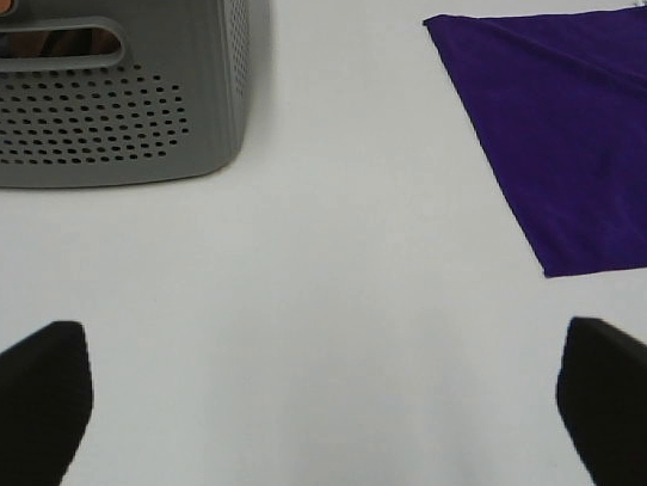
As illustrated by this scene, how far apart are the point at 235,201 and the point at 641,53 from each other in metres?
0.419

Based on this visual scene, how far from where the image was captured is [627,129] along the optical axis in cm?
50.0

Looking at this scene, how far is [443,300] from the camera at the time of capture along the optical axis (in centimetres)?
40.0

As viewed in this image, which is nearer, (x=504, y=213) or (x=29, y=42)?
(x=29, y=42)

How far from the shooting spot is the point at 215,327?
1.267ft

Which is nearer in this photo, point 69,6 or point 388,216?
point 69,6

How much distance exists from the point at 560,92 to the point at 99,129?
393mm

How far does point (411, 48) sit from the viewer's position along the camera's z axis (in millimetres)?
569

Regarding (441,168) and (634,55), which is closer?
(441,168)

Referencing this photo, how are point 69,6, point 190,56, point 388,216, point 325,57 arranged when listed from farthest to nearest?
point 325,57 > point 388,216 > point 190,56 > point 69,6

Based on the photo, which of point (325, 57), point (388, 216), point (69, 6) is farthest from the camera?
point (325, 57)

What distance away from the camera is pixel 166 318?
0.390m

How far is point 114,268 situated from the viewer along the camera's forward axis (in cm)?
41.3

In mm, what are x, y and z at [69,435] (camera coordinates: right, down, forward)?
(-47, 36, 113)

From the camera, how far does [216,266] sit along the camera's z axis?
41.4 centimetres

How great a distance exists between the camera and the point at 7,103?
37.4 cm

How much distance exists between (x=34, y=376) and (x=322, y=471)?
0.261 meters

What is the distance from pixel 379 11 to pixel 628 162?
0.952 feet

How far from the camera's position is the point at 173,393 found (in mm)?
361

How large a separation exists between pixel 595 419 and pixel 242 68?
0.426 metres

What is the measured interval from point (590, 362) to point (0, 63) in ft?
1.180

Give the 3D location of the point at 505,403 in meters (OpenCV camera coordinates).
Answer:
(0.108, 0.095, 0.360)

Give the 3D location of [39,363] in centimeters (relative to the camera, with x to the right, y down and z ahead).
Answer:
(-4.8, 2.0, 10.2)
